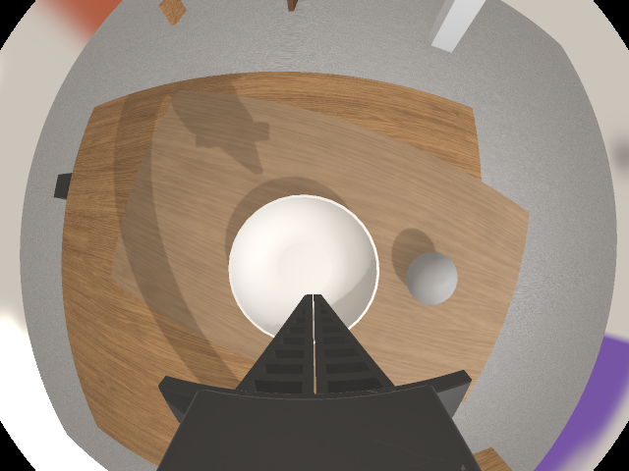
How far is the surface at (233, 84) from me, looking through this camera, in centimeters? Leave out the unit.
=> 30.9
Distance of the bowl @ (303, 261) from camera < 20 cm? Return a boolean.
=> False
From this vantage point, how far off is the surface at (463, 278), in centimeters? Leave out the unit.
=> 28.7
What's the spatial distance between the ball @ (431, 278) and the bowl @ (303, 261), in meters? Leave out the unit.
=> 0.158
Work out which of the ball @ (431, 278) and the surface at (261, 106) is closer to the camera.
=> ball @ (431, 278)
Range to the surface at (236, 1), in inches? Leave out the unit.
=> 51.9
